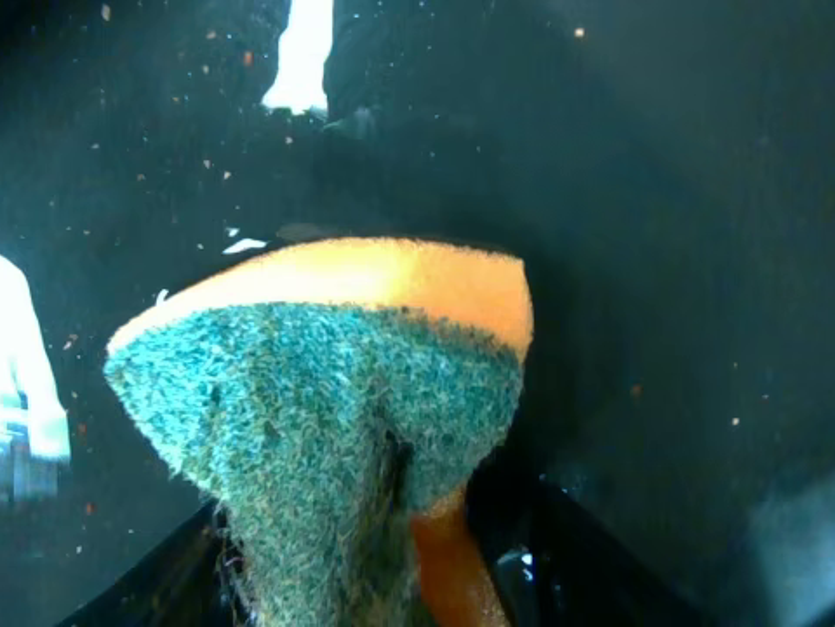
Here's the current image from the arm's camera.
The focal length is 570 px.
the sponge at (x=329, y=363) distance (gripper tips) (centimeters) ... 3.7
